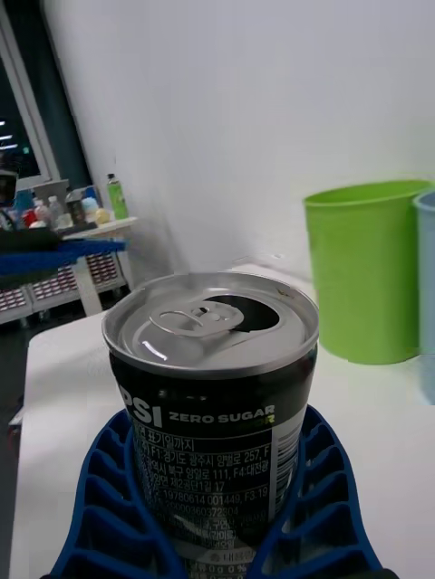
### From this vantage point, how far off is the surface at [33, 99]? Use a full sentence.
The surface at [33, 99] sits 116.4 inches from the camera.

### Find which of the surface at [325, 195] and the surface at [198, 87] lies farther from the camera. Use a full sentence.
From the camera's viewpoint, the farther of the surface at [325, 195] and the surface at [198, 87] is the surface at [198, 87].

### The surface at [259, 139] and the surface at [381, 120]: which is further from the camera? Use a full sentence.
Between the surface at [259, 139] and the surface at [381, 120], the more distant from the lens is the surface at [259, 139].

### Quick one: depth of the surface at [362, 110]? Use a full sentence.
Along the camera's viewing axis, the surface at [362, 110] is 21.1 inches out.

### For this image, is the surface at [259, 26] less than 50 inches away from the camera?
yes

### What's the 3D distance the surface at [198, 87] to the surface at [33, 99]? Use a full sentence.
The estimated distance from the surface at [33, 99] to the surface at [198, 87] is 106.3 inches.

